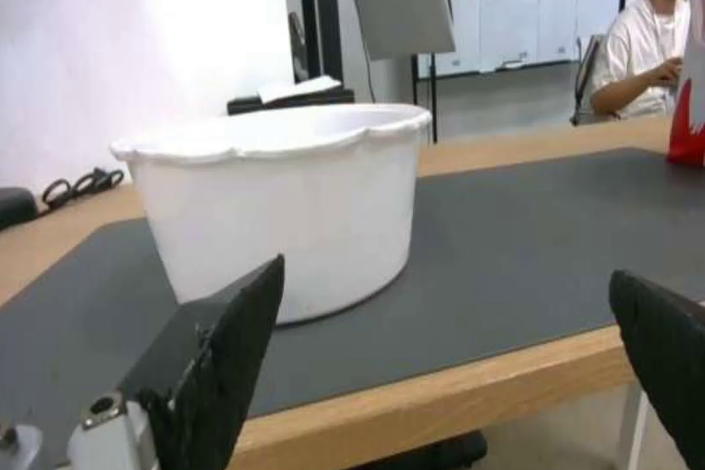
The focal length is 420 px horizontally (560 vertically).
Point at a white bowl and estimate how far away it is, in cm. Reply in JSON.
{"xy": [309, 184], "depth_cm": 26.5}
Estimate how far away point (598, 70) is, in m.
2.05
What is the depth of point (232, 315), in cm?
10.4
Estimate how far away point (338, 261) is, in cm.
30.0
